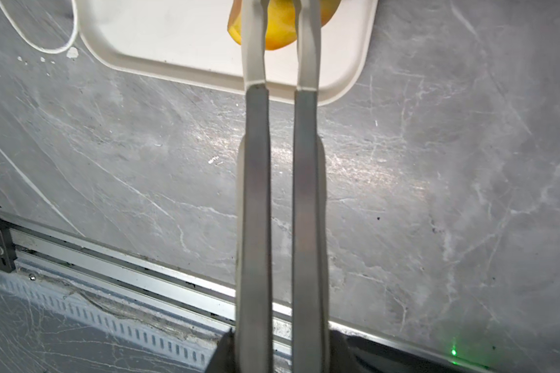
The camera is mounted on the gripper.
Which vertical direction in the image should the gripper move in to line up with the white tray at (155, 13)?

up

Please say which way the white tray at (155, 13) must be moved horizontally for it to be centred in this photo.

right

